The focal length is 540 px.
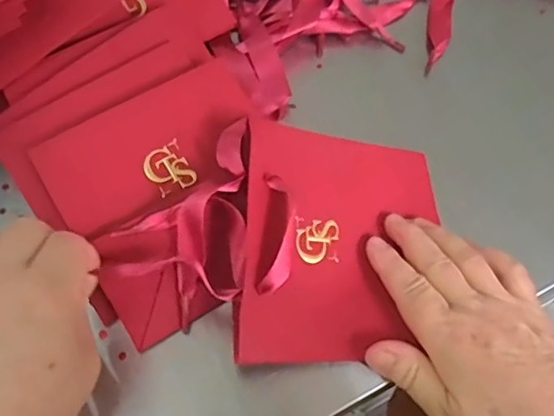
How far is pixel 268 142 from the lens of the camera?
12.57 inches

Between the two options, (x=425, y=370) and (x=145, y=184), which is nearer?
(x=425, y=370)

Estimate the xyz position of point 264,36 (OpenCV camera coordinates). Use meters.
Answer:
(-0.010, -0.133, 0.418)

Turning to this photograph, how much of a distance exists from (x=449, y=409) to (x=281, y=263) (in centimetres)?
11.6

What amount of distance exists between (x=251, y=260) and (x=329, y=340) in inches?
2.52

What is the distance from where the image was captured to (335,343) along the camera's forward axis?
310mm

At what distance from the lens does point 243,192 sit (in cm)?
31.4

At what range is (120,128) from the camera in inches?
13.83

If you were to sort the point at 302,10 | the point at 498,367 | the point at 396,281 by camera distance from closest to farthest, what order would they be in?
1. the point at 498,367
2. the point at 396,281
3. the point at 302,10

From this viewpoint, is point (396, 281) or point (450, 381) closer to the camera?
point (450, 381)

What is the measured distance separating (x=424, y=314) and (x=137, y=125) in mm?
214

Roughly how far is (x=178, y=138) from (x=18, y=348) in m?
0.165

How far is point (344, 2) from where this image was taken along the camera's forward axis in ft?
1.440

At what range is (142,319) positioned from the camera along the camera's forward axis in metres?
0.316

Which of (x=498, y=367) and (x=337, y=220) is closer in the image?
(x=498, y=367)

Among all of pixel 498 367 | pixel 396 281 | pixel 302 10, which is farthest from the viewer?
pixel 302 10

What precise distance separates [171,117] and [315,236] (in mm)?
124

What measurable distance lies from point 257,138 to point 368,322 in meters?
0.126

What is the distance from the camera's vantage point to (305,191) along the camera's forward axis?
1.086 ft

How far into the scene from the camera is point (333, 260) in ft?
1.094

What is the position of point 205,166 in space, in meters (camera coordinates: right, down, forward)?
(-0.046, -0.027, 0.343)

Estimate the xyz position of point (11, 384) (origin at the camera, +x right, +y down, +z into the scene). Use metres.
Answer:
(-0.112, 0.074, 0.221)

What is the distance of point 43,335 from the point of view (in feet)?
0.755
